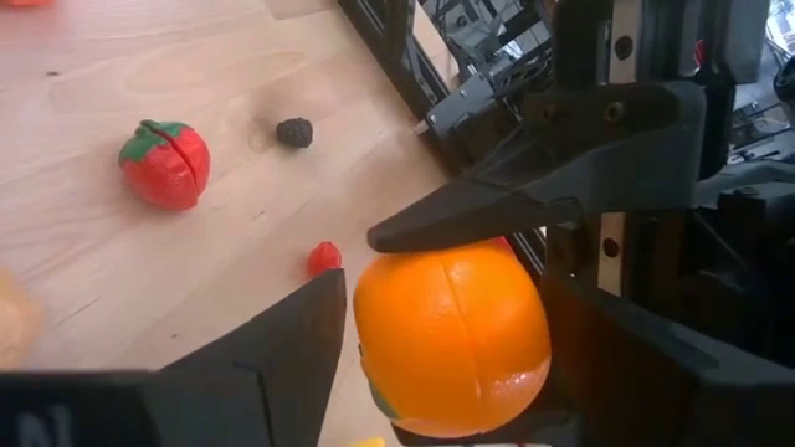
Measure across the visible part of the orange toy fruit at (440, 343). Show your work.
Actual size ≈ 4.4 cm
Edges: (361, 355), (547, 328)
Size in the image = sqrt((547 - 361)^2 + (355 - 328)^2) = 188 px
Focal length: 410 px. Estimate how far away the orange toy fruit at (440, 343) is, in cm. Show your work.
Distance from the camera = focal length * actual size / size in the image = 410 * 4.4 / 188 = 9.6 cm
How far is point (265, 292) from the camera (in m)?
0.262
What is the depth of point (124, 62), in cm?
24.7
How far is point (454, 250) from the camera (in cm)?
10.2
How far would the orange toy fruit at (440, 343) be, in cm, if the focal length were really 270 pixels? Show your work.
Distance from the camera = focal length * actual size / size in the image = 270 * 4.4 / 188 = 6.3 cm
